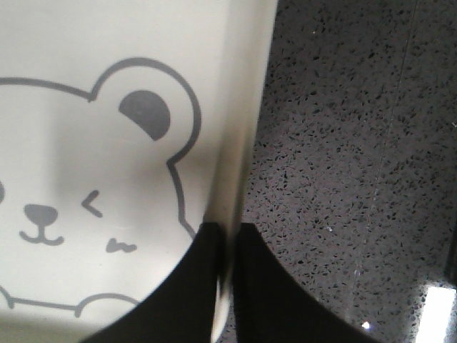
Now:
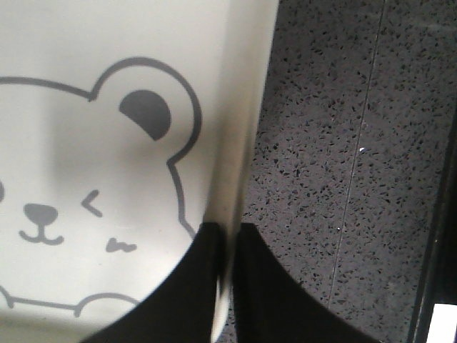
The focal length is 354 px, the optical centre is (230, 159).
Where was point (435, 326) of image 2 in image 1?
out of view
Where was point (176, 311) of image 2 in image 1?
on the gripper
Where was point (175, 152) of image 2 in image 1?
moved
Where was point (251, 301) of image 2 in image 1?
on the gripper
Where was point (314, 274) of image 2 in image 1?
[386, 49]
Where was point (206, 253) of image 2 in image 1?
on the gripper
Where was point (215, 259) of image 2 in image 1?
on the gripper
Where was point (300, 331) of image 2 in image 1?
on the gripper
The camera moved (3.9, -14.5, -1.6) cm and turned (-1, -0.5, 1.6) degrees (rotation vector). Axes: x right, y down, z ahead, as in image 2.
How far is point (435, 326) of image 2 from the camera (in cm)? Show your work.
Match in image 1: out of view, so can't triangulate
Depth by eye ≈ 22.7 cm
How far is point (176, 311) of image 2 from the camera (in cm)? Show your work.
Match in image 1: it moves with the camera, so can't triangulate
Depth by eye ≈ 6.8 cm
